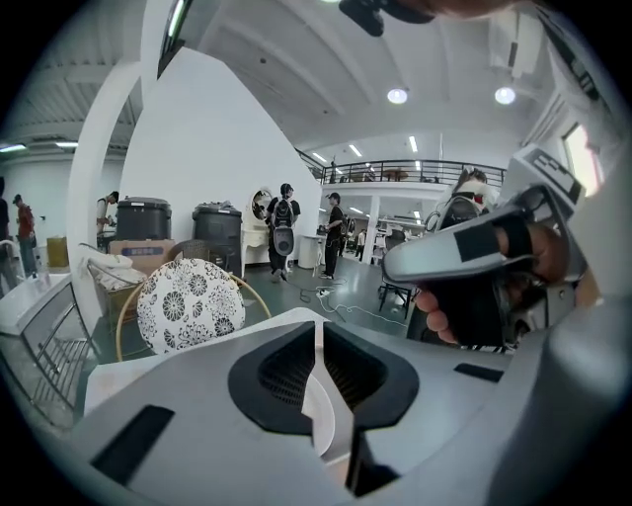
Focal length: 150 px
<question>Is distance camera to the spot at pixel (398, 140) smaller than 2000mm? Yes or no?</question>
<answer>no</answer>
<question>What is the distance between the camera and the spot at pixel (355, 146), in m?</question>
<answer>6.51m</answer>
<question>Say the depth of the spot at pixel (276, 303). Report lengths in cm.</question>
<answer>168cm</answer>
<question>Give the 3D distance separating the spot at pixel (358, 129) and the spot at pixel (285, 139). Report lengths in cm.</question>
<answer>451cm</answer>
